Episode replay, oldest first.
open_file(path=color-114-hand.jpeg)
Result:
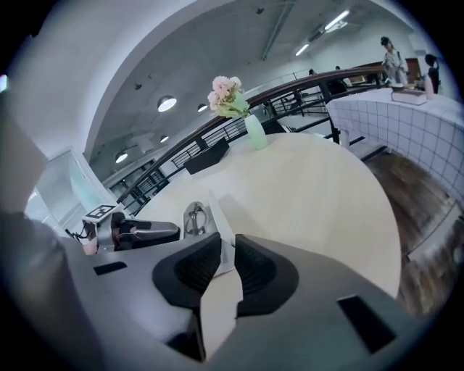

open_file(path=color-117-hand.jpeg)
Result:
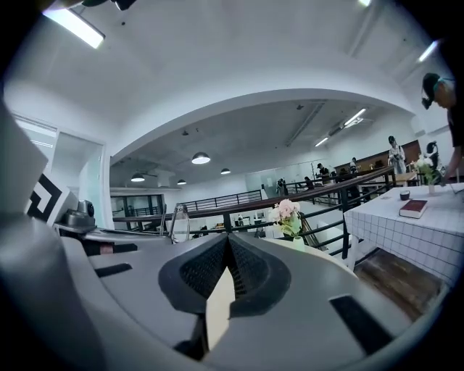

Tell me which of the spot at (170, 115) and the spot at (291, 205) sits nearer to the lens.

spot at (291, 205)

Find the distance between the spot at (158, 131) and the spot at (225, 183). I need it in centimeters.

497.5

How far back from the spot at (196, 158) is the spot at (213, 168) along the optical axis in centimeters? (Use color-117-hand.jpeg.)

318.8

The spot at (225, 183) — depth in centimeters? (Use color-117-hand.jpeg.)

613.3

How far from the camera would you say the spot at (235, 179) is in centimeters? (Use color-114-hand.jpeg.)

29.9

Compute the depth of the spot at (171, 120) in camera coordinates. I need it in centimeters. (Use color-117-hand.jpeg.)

116.0

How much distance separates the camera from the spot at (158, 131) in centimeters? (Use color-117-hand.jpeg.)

128.2

